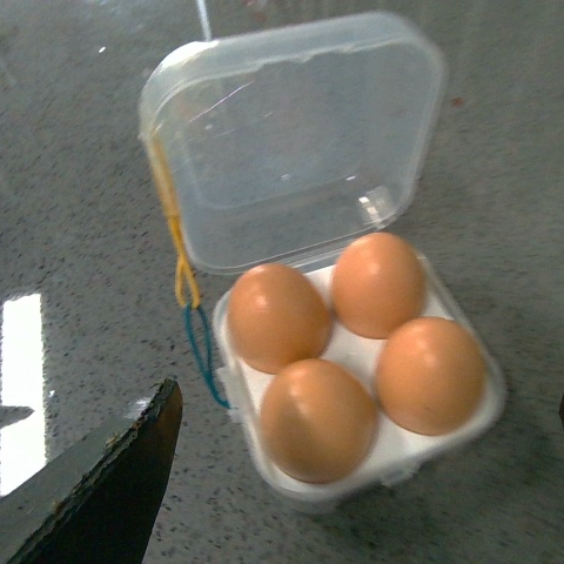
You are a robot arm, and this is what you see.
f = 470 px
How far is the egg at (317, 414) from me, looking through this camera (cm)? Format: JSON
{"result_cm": 15.4}
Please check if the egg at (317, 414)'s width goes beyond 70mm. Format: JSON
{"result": false}
